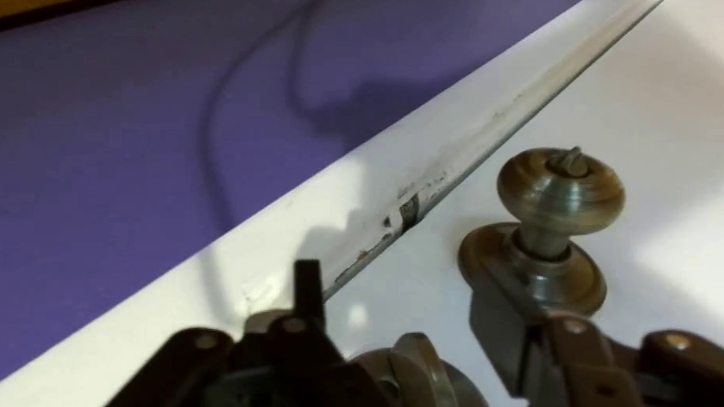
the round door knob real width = 4.4 cm.
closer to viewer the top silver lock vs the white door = The top silver lock.
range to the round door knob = 23.9 cm.
